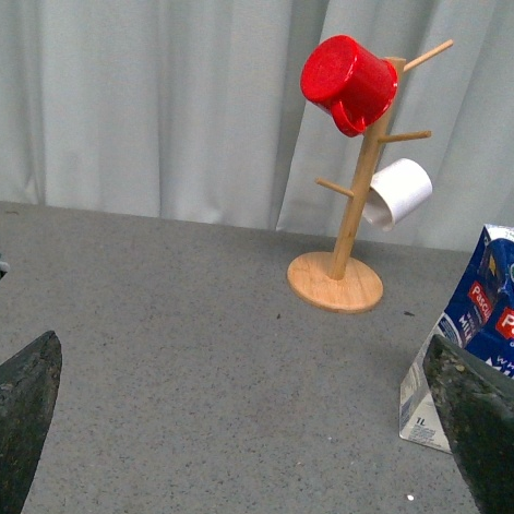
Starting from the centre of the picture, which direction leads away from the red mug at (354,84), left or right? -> Left.
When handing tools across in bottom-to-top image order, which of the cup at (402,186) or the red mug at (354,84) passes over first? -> The cup.
